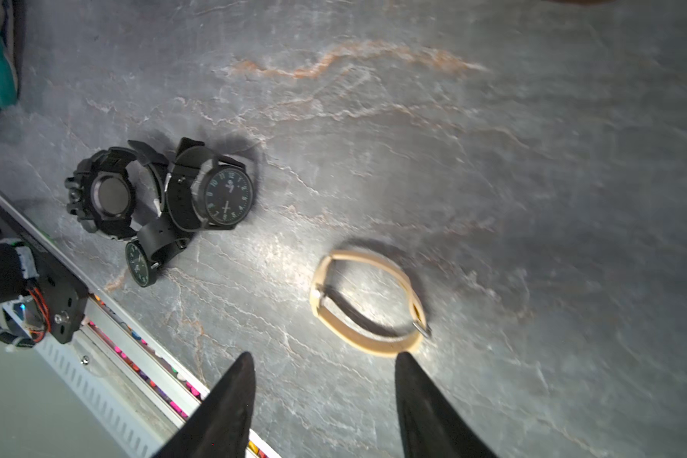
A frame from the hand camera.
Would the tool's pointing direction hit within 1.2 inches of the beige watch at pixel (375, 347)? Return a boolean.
False

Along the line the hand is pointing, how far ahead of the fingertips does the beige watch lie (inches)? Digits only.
2.2

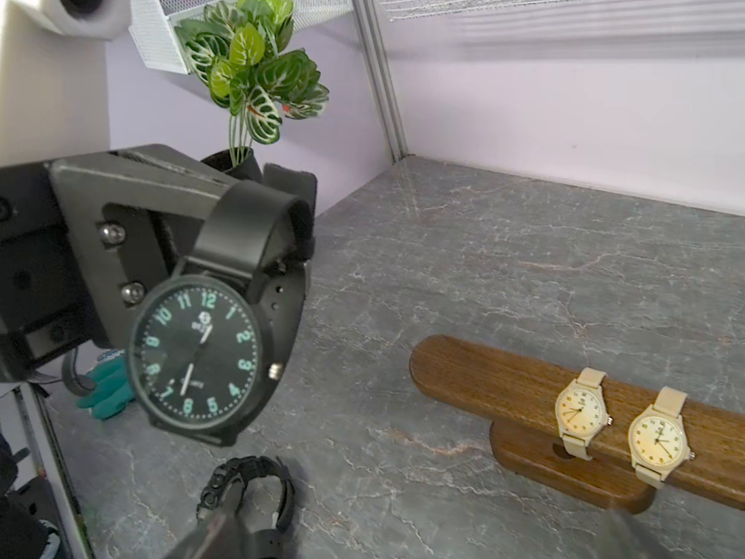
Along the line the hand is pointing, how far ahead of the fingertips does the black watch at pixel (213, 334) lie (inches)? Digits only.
1.7

